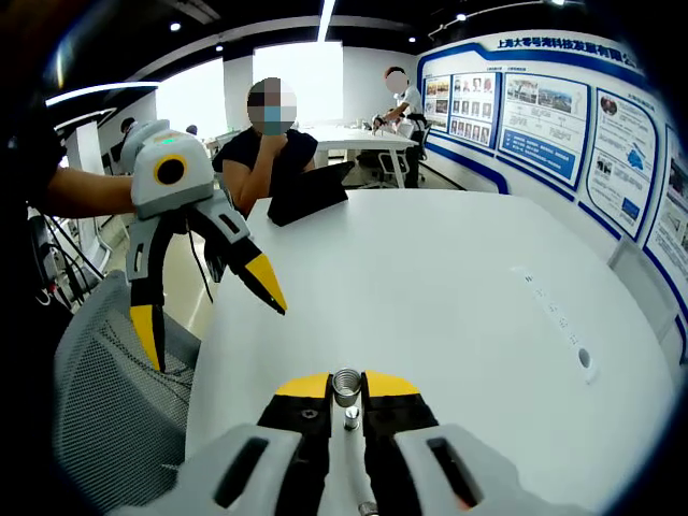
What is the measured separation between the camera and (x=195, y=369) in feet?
0.80

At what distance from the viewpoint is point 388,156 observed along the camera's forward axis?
2.11 metres

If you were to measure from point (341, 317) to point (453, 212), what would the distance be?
0.47m

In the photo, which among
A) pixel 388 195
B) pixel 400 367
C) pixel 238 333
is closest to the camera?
pixel 400 367

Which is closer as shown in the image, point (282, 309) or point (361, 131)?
point (282, 309)

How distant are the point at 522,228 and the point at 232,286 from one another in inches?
30.40

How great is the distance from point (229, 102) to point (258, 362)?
4700 millimetres

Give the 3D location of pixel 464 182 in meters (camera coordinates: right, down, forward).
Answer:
(1.699, -1.217, 2.827)

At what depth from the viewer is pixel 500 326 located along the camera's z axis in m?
0.28

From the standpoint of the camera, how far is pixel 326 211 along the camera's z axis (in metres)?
0.57

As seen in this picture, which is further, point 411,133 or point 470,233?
point 411,133

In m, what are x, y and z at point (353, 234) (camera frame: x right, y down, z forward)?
(0.011, -0.066, 0.478)

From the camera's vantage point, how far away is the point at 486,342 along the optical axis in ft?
0.85

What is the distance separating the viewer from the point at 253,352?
25.7 cm

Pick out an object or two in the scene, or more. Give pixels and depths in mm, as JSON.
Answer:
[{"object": "spring", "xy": [344, 385], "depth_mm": 110}]

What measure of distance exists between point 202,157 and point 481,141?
3.19 metres

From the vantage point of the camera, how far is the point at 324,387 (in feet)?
0.29

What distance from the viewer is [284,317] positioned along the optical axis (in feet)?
1.00
